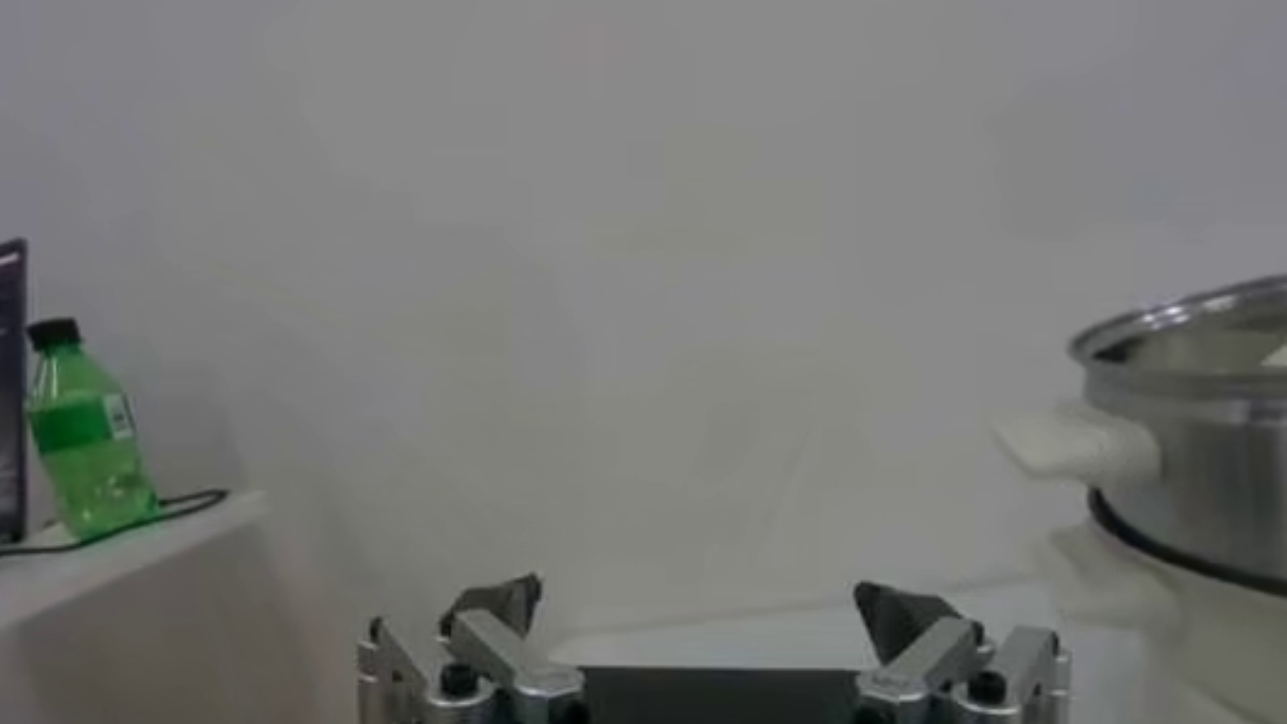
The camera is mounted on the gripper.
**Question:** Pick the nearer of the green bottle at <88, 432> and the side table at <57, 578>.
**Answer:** side table

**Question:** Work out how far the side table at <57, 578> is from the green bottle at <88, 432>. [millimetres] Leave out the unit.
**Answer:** 135

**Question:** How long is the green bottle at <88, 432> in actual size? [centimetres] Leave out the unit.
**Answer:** 16.4

